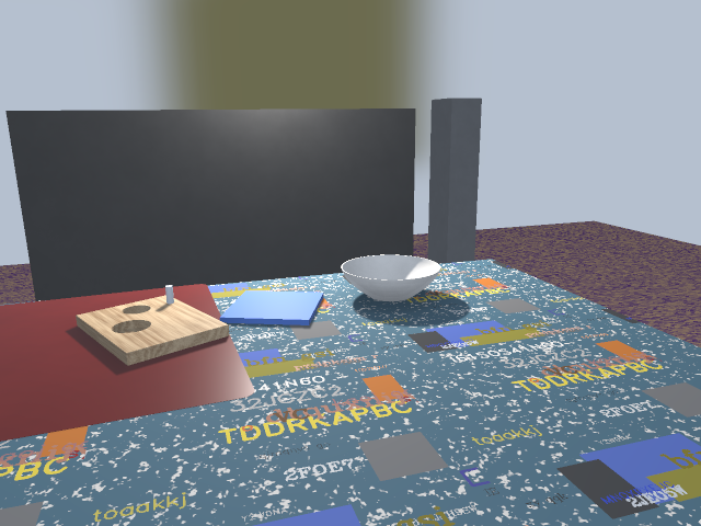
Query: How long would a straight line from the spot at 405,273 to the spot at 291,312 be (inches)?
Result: 7.7
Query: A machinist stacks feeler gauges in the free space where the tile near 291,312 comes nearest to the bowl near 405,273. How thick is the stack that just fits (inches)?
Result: 1.4
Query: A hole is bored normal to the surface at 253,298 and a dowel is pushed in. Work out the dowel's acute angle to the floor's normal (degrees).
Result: 0
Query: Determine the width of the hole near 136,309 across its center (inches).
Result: 1.3
